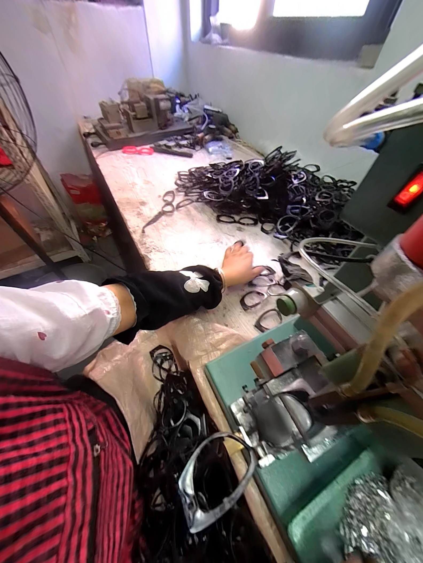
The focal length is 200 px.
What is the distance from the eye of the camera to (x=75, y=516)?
184 millimetres

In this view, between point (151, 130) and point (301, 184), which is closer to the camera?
point (301, 184)

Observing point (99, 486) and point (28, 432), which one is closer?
point (28, 432)

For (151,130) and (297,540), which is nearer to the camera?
(297,540)

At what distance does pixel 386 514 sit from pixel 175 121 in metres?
1.549

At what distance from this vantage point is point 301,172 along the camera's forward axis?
2.379 ft

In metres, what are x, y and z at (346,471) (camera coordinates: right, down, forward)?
(0.183, 0.259, 0.270)

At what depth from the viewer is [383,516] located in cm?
24.8

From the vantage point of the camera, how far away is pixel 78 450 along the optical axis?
0.685 ft

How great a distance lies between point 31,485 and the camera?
0.161 metres

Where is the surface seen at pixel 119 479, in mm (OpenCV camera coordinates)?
(-120, 260, 260)

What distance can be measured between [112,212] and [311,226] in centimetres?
149.0

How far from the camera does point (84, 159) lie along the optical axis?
128.9 centimetres

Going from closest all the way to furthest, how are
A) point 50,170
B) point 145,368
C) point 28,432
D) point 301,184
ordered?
point 28,432
point 145,368
point 301,184
point 50,170

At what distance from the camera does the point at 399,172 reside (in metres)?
0.161

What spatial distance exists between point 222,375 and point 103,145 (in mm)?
1175

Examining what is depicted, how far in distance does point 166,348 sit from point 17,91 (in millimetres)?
813

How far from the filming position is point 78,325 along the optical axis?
232mm

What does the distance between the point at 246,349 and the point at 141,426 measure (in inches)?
9.72

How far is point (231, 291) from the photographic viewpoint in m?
0.541

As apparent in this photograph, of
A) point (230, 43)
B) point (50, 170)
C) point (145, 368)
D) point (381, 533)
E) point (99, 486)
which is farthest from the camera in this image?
point (50, 170)

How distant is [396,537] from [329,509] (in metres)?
0.076

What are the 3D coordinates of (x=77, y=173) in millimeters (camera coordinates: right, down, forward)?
(-907, -732, 1345)
